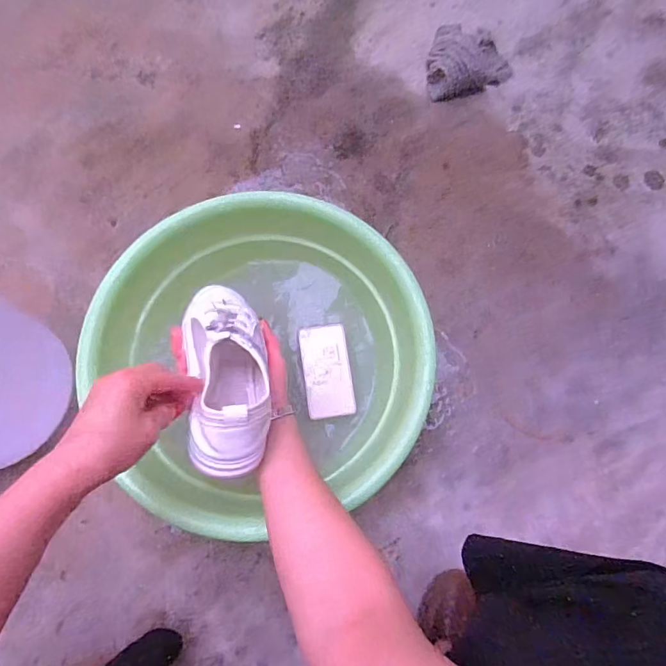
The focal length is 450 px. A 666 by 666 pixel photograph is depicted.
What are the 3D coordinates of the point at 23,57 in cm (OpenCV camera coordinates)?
(-52.3, -46.5, 75.6)

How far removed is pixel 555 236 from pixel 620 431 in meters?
0.291

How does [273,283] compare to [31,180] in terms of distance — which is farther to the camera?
[31,180]

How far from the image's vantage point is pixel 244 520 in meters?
0.432

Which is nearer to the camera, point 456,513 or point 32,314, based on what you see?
point 456,513

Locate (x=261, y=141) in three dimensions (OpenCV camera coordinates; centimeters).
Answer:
(-11.4, -30.7, 71.6)

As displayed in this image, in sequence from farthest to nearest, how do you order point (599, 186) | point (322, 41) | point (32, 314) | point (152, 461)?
1. point (322, 41)
2. point (599, 186)
3. point (32, 314)
4. point (152, 461)

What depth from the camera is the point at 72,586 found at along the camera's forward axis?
0.534 m

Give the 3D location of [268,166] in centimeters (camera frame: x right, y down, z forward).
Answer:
(-10.1, -26.0, 69.9)

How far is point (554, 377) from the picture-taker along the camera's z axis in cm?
62.0

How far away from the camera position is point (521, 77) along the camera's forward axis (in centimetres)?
75.3

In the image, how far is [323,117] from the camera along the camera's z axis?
0.733 meters

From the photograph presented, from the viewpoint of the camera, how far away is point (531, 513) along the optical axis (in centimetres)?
56.6

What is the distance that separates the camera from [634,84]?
2.471 feet

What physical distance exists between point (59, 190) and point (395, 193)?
51.5 centimetres

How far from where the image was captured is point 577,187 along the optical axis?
694 millimetres

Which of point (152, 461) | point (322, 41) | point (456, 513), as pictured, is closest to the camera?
point (152, 461)

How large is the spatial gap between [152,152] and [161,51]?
0.634 ft

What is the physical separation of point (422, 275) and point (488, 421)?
0.225 meters

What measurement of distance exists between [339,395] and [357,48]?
60.5 centimetres

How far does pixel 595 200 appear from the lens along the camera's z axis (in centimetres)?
68.5

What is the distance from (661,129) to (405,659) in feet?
2.798
